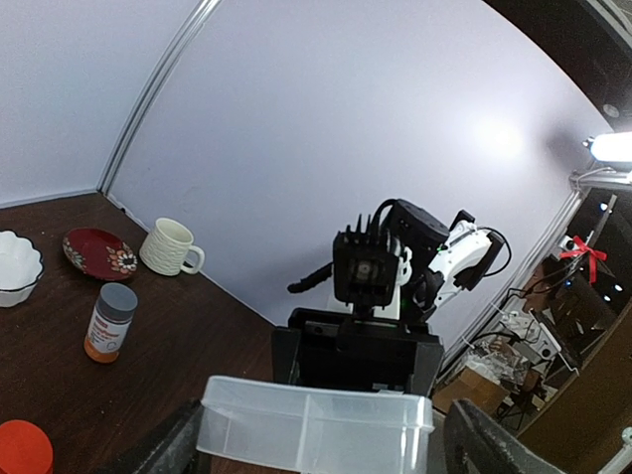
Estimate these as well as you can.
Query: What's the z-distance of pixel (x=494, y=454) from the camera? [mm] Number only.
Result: 59
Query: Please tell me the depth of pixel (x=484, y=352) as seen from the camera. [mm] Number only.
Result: 775
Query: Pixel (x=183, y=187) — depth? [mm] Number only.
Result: 781
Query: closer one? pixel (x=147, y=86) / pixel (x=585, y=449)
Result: pixel (x=147, y=86)
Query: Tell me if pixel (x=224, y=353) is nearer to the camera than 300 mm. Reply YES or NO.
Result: NO
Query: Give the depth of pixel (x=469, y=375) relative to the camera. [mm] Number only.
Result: 774
